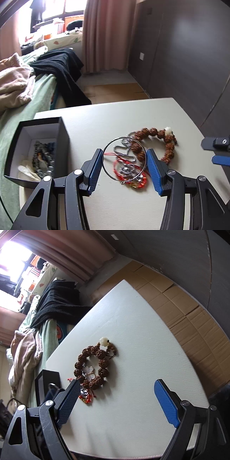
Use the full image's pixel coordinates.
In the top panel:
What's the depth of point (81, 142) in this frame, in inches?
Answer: 8.0 inches
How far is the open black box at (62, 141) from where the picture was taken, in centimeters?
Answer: 16.1 centimeters
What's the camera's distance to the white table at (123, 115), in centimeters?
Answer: 26.3 centimeters
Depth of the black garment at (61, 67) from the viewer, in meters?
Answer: 0.578 meters
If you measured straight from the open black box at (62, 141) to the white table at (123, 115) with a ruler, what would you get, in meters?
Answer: 0.154 meters
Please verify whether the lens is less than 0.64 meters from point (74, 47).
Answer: no
